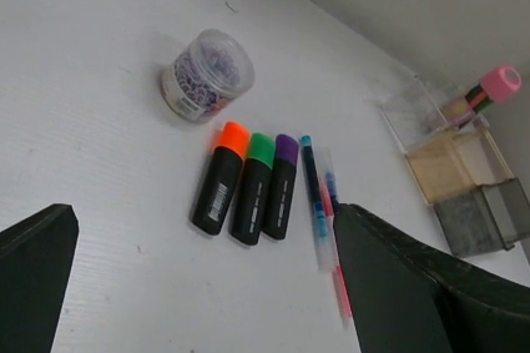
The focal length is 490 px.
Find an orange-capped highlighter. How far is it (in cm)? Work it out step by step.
Pixel: (217, 187)
Edge pixels: (205, 172), (236, 183)
Span in pixels = sqrt((236 - 205)^2 + (183 - 172)^2) = 33 px
Physical span: about 2.5 cm
Distance = focal length * physical span / span in pixels = 490 * 2.5 / 33 = 37.1 cm
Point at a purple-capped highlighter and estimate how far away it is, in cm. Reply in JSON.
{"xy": [287, 147], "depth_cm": 44.8}
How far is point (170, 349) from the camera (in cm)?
29.8
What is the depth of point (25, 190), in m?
0.285
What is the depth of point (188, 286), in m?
0.328
